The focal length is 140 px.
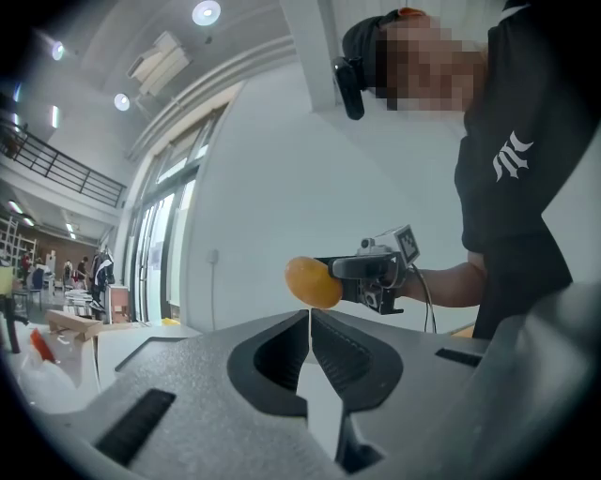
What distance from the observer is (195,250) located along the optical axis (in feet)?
2.45

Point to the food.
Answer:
(313, 281)

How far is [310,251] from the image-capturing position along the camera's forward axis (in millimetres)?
568

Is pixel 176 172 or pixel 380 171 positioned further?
pixel 176 172

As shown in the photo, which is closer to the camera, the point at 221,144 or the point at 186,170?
the point at 221,144

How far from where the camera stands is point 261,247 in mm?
628

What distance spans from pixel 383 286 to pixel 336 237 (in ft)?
1.18

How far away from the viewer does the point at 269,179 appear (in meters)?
0.67

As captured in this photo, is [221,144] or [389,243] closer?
[389,243]

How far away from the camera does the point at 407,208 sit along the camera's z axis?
0.49 meters

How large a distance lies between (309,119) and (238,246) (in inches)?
31.92

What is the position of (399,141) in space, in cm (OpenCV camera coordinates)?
(47.5, -49.0, 52.5)

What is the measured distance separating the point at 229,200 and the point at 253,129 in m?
0.52

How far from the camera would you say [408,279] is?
0.721ft

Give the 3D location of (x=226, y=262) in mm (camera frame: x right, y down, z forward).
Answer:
(-383, 112, 669)

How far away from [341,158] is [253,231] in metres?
0.54

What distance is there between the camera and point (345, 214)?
1.810 ft

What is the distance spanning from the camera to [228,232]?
692 millimetres
